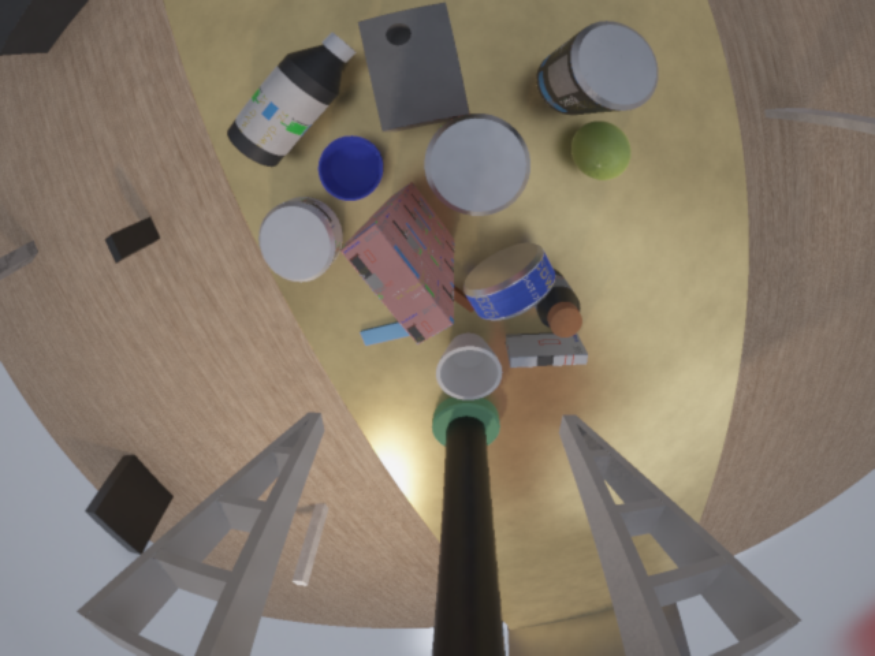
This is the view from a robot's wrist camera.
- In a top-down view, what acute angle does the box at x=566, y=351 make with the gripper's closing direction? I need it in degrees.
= 4
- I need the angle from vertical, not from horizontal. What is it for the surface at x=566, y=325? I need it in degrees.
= 90
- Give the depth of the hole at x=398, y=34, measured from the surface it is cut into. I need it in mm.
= 23
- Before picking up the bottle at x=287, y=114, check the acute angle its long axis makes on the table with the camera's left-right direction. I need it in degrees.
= 43
